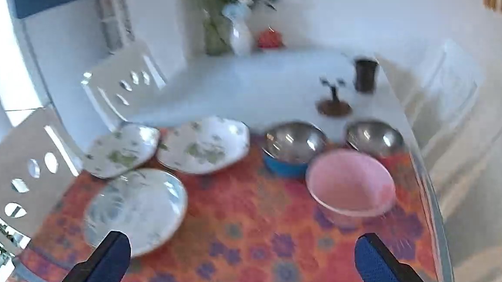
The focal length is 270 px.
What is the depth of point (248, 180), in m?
0.496
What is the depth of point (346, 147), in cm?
46.7
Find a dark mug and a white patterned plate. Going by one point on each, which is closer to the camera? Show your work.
Dark mug: at (365, 82), depth ~ 69.5 cm
White patterned plate: at (201, 147), depth ~ 58.1 cm
Comparison: 58.1 < 69.5
Closer: white patterned plate
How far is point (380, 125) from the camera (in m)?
0.478
